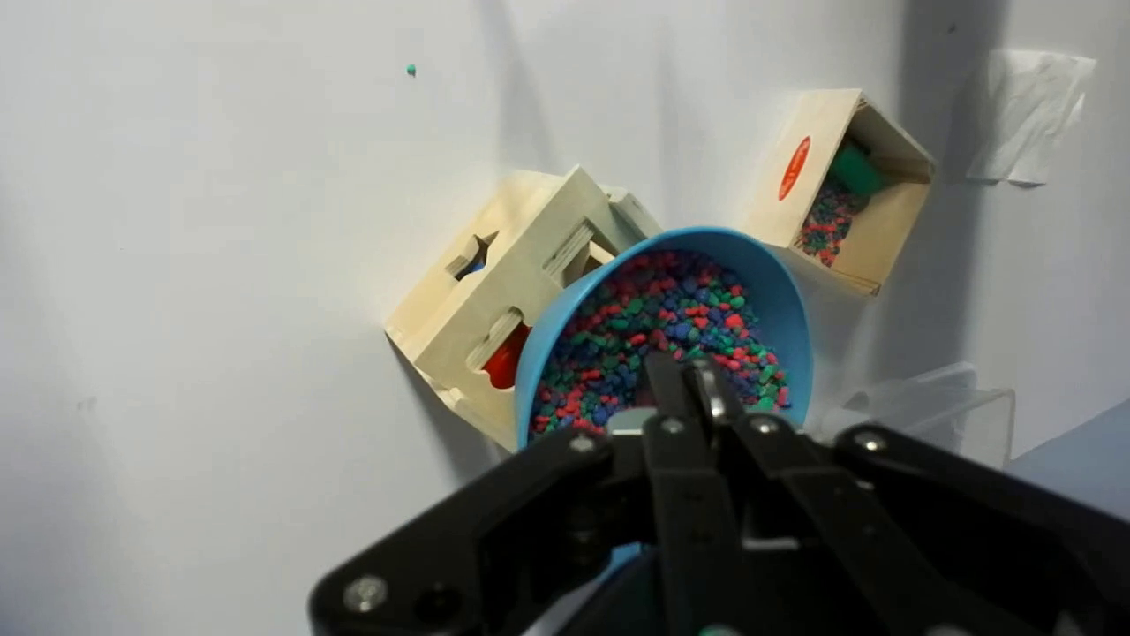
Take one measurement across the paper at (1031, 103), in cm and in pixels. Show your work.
Physical size ≈ 13.7 cm
Edge pixels: (1022, 183), (1038, 51)
Size in pixels = √((1038 - 1022)² + (183 - 51)²) = 133 px
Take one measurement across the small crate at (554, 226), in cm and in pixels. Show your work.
Physical size ≈ 13.3 cm
Edge pixels: (441, 400), (589, 177)
Size in pixels = √((589 - 441)² + (400 - 177)²) = 268 px
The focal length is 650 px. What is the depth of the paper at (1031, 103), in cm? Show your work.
Depth = focal length × physical size / size in pixels = 650 × 13.7 / 133 = 67.0 cm
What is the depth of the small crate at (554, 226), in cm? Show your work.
Depth = focal length × physical size / size in pixels = 650 × 13.3 / 268 = 32.3 cm
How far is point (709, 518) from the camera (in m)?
0.093
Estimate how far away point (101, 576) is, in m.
0.386
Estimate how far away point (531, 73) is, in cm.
42.4
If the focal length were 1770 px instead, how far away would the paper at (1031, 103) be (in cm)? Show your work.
Depth = focal length × physical size / size in pixels = 1770 × 13.7 / 133 = 182.3 cm
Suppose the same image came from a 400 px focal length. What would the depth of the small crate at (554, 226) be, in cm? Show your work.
Depth = focal length × physical size / size in pixels = 400 × 13.3 / 268 = 19.9 cm
